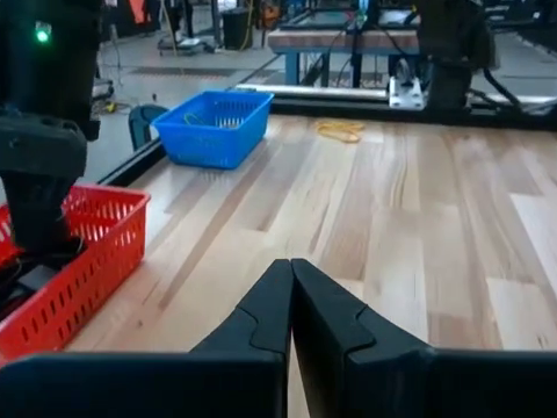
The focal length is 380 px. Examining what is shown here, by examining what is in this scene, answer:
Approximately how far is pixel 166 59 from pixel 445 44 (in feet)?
17.461

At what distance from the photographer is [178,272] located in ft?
0.986

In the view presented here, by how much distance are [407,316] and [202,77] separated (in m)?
4.497

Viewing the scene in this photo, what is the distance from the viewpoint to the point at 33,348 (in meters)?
0.209

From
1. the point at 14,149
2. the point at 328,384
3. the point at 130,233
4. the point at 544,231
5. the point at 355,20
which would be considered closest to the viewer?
the point at 328,384

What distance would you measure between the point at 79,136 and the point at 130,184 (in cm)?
26.5

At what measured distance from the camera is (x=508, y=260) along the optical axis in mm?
308

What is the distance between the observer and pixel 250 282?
0.949ft

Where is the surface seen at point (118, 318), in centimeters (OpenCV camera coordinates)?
(-11.3, 7.7, 25.8)

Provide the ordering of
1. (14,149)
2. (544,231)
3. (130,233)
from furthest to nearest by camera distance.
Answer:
1. (544,231)
2. (130,233)
3. (14,149)

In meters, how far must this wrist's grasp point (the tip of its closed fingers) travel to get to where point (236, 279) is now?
0.191

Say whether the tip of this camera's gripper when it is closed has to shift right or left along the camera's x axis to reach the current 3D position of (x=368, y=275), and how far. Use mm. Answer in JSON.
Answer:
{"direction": "right", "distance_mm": 65}

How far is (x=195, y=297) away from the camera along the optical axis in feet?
0.905

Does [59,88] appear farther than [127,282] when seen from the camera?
No

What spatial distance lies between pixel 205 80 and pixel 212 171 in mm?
4022

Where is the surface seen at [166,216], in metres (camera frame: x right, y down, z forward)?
(-0.112, 0.008, 0.372)

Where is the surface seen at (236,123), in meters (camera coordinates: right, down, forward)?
(-0.065, -0.129, 0.568)

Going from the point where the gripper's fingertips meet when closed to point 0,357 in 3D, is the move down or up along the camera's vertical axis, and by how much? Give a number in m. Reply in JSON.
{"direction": "down", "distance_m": 0.059}

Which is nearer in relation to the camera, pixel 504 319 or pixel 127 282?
pixel 504 319

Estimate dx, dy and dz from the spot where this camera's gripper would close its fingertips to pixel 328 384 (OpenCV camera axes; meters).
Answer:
(0.005, 0.012, -0.041)

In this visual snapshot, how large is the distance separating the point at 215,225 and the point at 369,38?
140.6cm

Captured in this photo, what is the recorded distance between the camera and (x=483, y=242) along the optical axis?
0.329 metres

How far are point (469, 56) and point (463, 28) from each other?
0.039 meters

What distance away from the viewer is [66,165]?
175mm

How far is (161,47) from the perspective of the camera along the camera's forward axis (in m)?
5.658

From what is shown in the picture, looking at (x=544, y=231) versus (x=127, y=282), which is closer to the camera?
(x=127, y=282)

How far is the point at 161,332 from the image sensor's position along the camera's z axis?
0.815 feet
